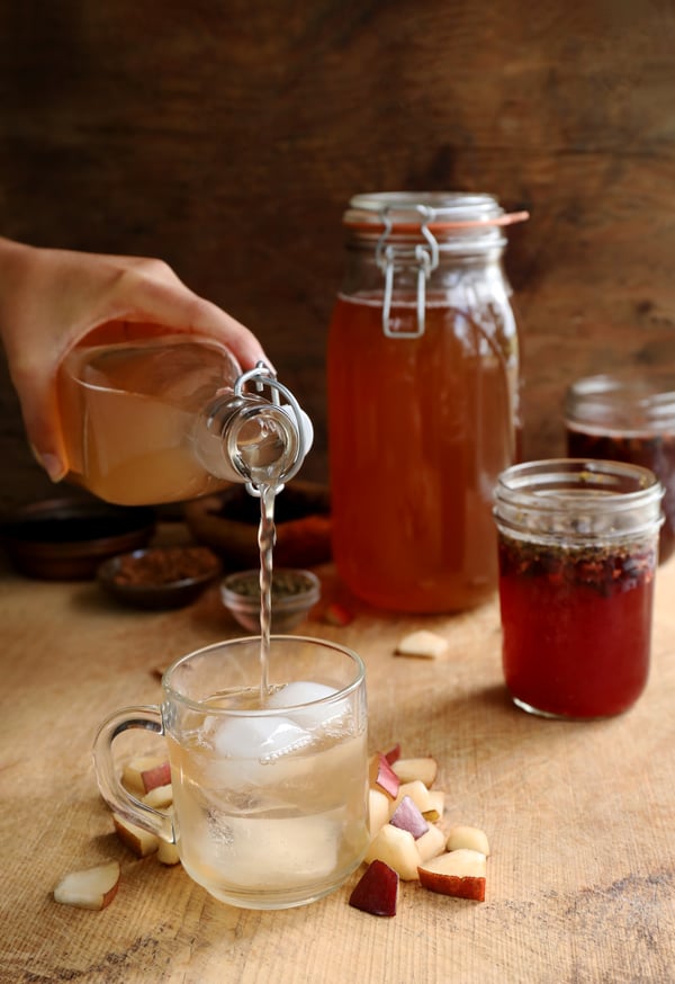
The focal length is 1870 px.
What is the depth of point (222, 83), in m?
1.24
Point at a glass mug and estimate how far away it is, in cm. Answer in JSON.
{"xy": [258, 769], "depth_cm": 81.3}
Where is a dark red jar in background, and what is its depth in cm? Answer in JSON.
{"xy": [576, 584], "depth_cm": 96.1}
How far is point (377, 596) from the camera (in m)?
1.13
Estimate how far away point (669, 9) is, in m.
1.18
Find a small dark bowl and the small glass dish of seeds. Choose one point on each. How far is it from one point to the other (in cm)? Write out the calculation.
Small dark bowl: at (160, 577), depth ≈ 115.1 cm
Small glass dish of seeds: at (284, 597), depth ≈ 109.8 cm
Difference across the image ≈ 7.8 cm
Depth difference = 115.1 − 109.8 = 5.3 cm
Total distance = √(difference across the image² + depth difference²) = √(7.8² + 5.3²) = 9.4 cm
